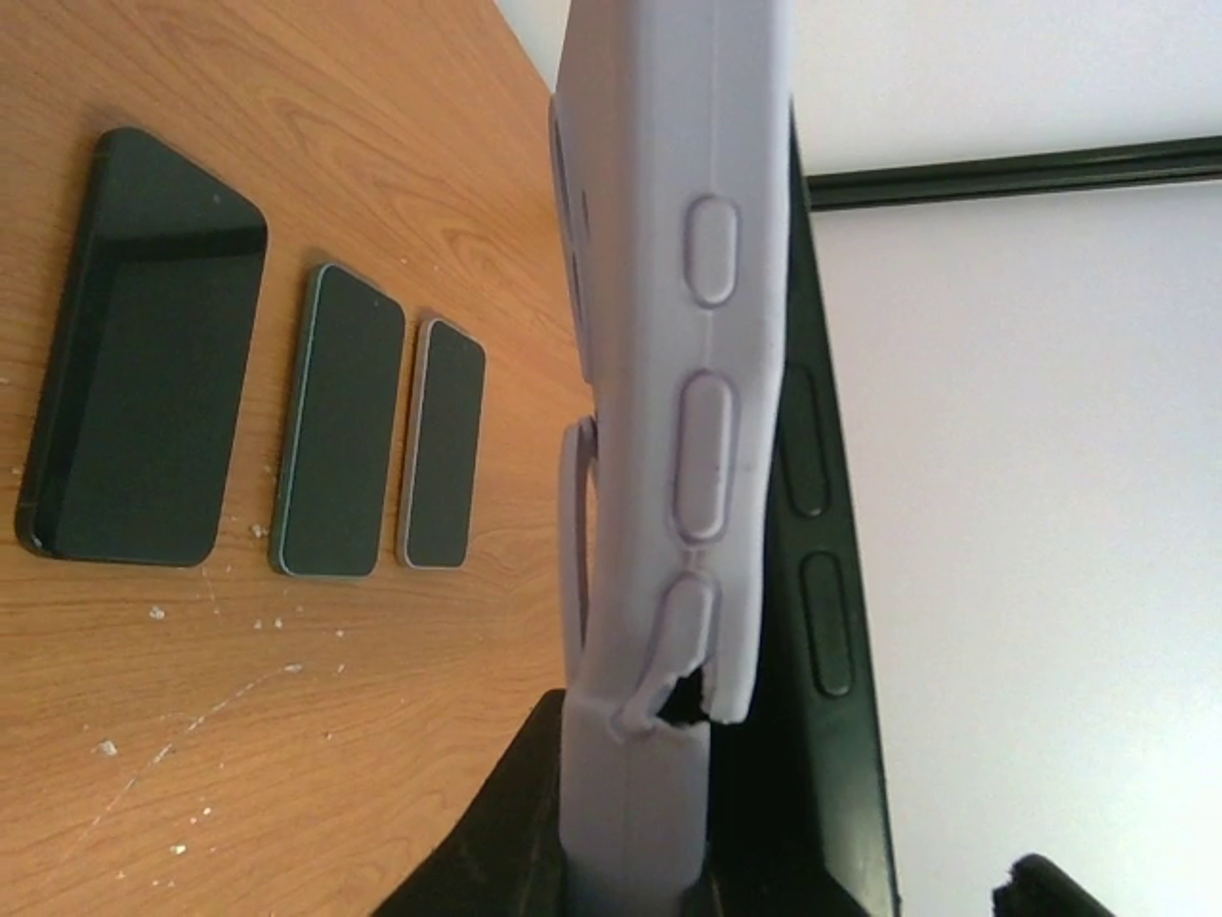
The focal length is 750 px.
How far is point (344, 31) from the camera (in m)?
0.370
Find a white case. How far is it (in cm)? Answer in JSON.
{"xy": [673, 86], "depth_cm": 4.8}
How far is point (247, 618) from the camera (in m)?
0.314
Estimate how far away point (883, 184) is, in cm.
77.0
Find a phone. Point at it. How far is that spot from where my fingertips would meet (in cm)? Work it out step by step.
Where the fingertips would meet: at (615, 734), depth ≈ 9.5 cm
Phone: at (146, 367), depth ≈ 25.8 cm
Forward = object depth - fingertip depth = 25.8 - 9.5 = 16.3 cm
Right of the fingertips ≈ -16.2 cm
Down from the fingertips ≈ -6.7 cm
Distance = sqrt(forward^2 + right^2 + down^2) = sqrt(16.3^2 + (-16.2)^2 + (-6.7)^2) = 23.9 cm
